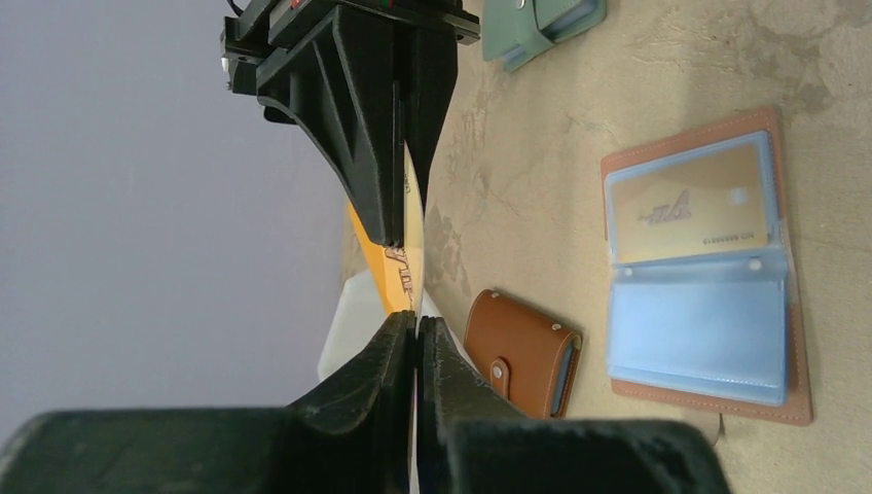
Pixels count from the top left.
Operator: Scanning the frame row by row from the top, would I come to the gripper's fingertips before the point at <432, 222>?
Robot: No.
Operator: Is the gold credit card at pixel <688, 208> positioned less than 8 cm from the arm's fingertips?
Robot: No.
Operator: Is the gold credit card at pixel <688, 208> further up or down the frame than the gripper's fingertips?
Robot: Up.
